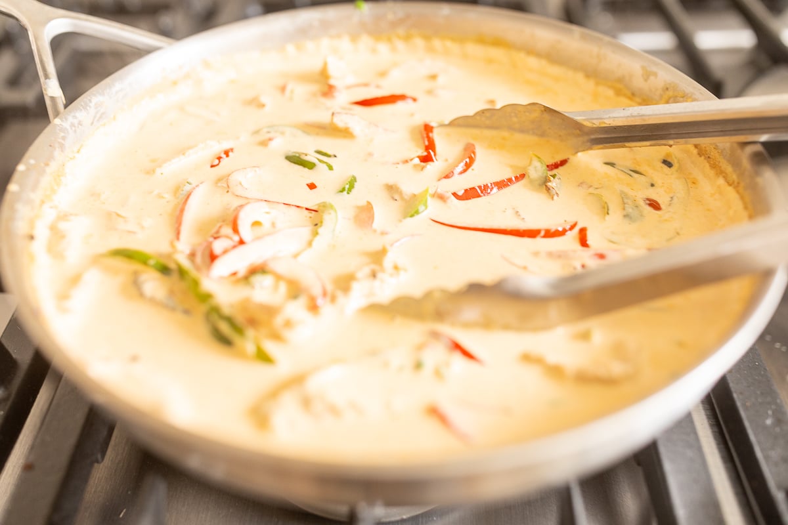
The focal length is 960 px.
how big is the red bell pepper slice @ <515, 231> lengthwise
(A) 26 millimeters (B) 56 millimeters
B
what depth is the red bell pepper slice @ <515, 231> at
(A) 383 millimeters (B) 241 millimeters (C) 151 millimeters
A
